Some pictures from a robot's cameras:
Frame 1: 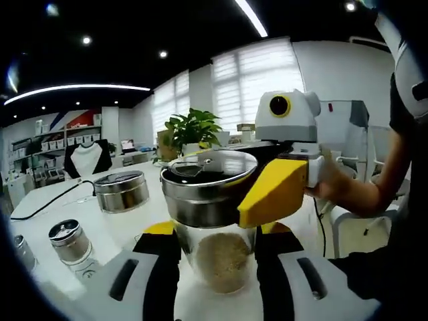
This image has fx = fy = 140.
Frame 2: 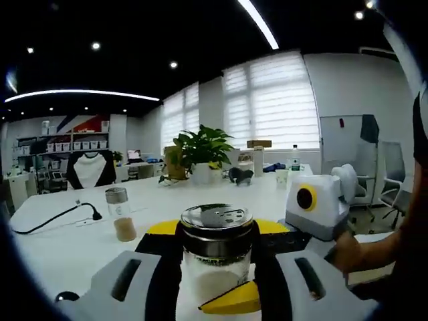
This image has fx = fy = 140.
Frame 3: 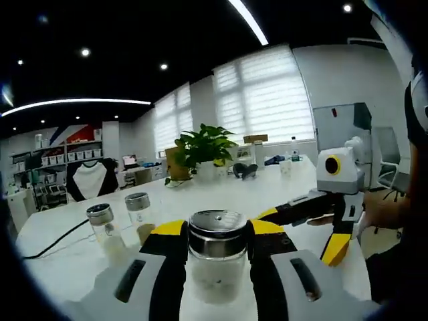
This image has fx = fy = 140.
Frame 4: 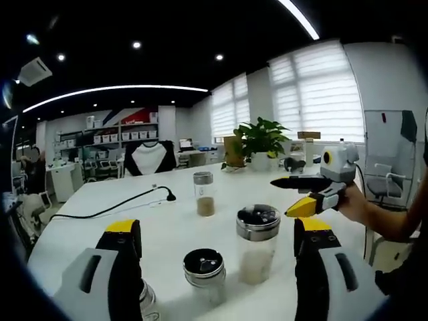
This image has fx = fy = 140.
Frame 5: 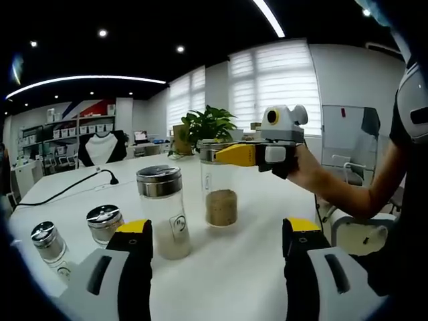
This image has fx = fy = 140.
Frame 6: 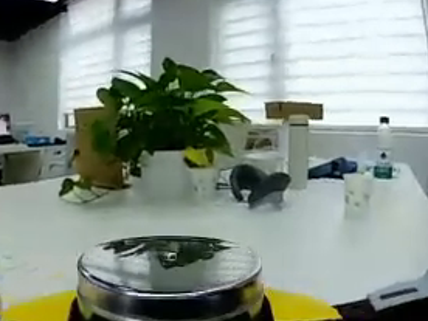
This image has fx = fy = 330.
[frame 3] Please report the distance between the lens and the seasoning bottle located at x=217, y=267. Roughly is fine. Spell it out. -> Eight centimetres
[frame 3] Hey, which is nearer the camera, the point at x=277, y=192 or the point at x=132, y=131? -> The point at x=277, y=192
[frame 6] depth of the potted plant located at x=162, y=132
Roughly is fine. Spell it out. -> Seventy-nine centimetres
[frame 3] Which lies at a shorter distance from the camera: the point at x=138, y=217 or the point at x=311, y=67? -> The point at x=138, y=217
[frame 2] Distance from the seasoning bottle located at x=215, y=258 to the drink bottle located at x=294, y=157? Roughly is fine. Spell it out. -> One hundred centimetres
